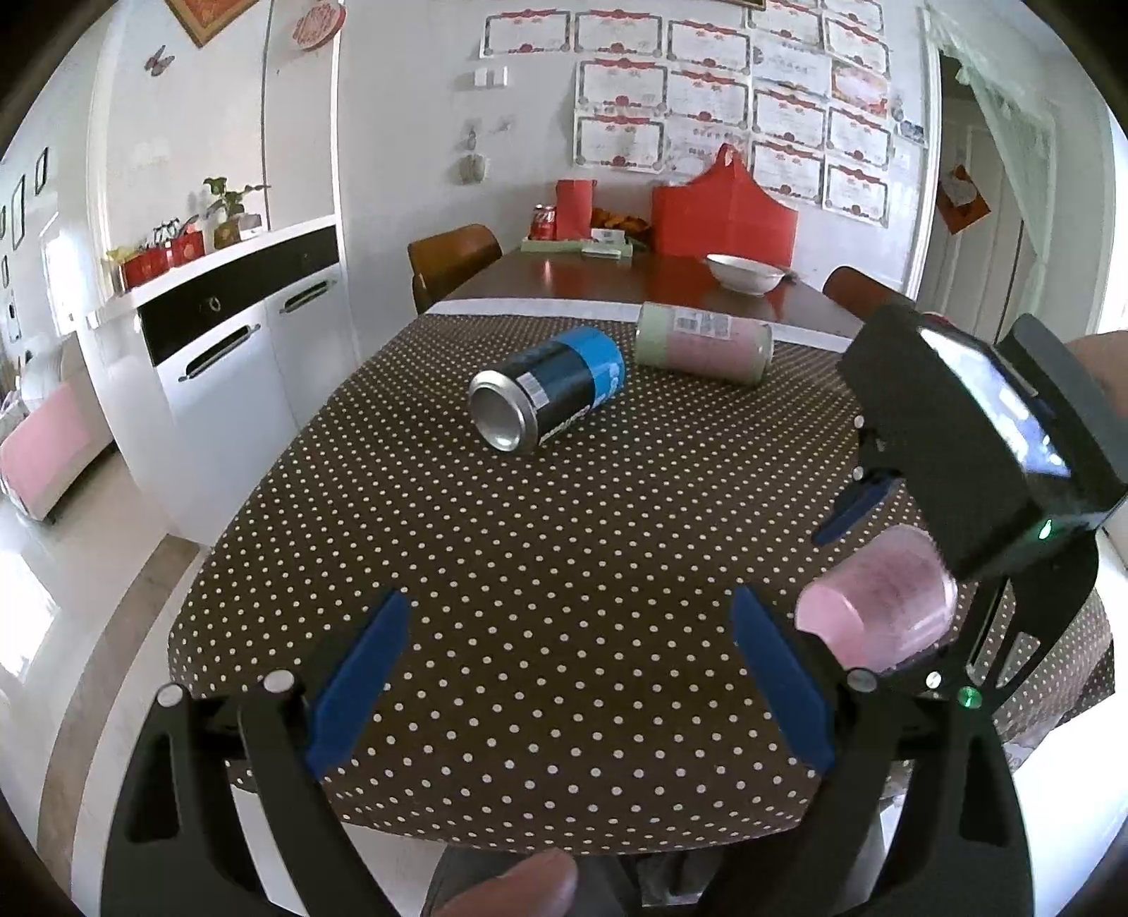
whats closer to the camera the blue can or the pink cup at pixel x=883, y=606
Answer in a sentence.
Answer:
The pink cup is closer to the camera.
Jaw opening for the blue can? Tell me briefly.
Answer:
Around 62mm across.
